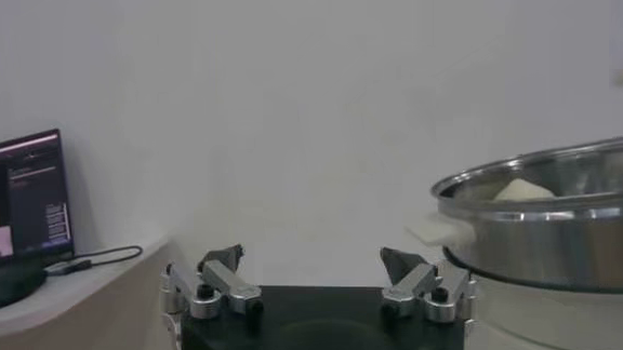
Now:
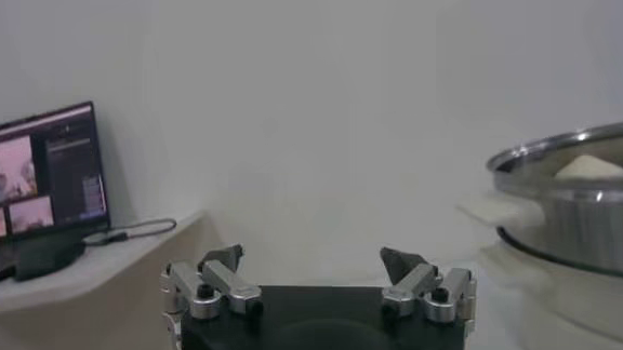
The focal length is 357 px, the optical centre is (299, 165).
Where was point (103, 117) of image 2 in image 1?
[70, 144]
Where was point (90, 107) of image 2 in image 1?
[56, 135]
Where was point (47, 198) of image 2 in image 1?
[6, 227]
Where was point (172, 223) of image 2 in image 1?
[138, 249]
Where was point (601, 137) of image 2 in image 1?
[529, 164]
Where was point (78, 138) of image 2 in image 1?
[42, 166]
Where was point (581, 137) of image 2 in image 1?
[511, 164]
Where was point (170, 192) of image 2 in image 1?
[137, 219]
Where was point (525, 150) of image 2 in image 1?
[466, 176]
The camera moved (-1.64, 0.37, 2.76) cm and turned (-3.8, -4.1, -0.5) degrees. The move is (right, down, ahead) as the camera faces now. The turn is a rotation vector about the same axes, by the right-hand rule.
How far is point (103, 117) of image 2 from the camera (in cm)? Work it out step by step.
Same point in image 1: (70, 144)
Lens distortion: small
Without the rotation = (70, 144) rotated by (3.8, 4.1, 0.5) degrees = (104, 120)
Disparity in y = 120 - 117 = 3 px, too small to triangulate
Estimated depth: about 72.2 cm
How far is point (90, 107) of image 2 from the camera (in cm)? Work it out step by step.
Same point in image 1: (56, 135)
Lens distortion: small
Without the rotation = (56, 135) rotated by (3.8, 4.1, 0.5) degrees = (90, 111)
Disparity in y = 111 - 107 = 4 px, too small to triangulate
Estimated depth: about 70.7 cm
